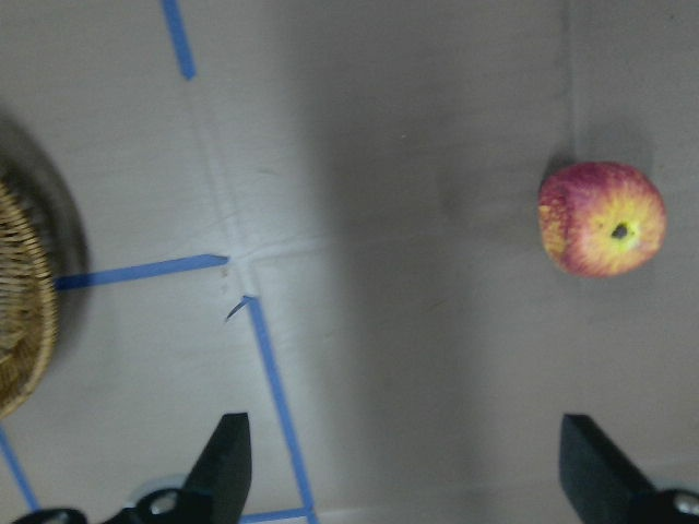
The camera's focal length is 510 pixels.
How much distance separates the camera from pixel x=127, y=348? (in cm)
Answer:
Pixel x=127, y=348 sits about 38.1 centimetres away.
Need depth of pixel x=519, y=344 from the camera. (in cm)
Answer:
38.2 centimetres.
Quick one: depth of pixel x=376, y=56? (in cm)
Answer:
30.5 centimetres.
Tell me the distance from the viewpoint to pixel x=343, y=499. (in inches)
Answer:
Pixel x=343, y=499 sits about 17.1 inches away.
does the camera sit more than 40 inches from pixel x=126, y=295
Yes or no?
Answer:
no
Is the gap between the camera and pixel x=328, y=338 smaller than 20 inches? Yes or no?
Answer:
yes
